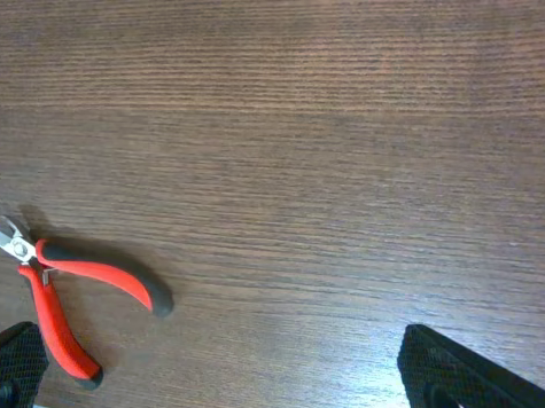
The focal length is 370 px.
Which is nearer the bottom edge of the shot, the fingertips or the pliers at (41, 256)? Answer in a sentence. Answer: The fingertips are closer to the bottom edge than the pliers at (41, 256).
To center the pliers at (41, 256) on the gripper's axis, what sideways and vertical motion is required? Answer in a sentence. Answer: Move the gripper 3.8 inches to the left and 1.5 inches down.
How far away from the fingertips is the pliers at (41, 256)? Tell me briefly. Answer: It measures 5.7 inches.
